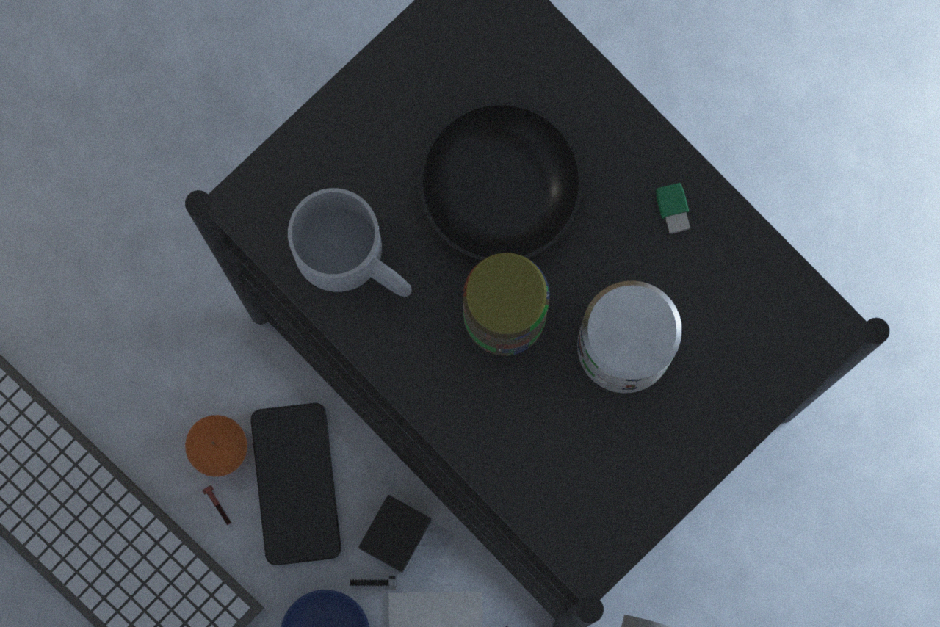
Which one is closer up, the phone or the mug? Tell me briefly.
The mug.
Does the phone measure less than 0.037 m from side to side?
no
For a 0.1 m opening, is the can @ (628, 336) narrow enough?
yes
